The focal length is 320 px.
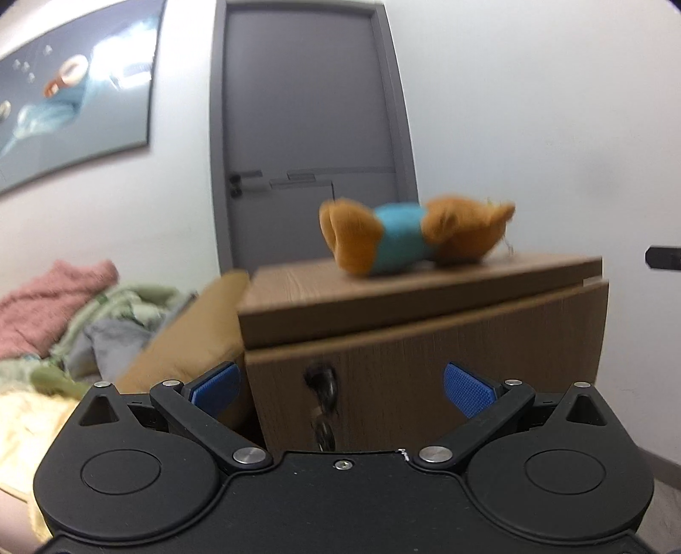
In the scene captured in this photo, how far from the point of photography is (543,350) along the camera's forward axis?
263 millimetres

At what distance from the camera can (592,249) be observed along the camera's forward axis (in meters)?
0.647

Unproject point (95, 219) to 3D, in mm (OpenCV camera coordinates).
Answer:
(-1076, -283, 1032)

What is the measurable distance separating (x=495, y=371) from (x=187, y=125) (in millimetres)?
1416

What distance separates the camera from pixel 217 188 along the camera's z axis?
1189mm

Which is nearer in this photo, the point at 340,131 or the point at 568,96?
the point at 568,96

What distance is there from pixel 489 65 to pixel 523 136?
0.993ft

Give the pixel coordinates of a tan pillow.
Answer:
(191, 336)

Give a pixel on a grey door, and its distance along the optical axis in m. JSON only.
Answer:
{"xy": [306, 128], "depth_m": 1.341}

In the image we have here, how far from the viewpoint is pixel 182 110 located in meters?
1.102

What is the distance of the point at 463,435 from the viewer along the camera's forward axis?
0.067m

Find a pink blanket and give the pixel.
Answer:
(50, 303)

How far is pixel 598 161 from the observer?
1.866 feet

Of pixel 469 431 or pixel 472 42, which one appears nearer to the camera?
pixel 469 431

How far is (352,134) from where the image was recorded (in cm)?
141.3

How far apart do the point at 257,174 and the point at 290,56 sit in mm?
661

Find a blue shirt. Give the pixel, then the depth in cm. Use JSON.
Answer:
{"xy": [408, 237], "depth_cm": 28.3}

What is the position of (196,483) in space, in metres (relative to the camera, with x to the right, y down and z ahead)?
(-0.028, 0.038, 0.047)

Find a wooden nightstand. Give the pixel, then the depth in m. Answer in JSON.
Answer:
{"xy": [489, 273], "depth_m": 0.264}

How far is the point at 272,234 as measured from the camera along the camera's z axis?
4.430 feet

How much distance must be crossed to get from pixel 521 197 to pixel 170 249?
1.324 meters

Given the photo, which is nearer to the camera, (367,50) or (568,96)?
(568,96)
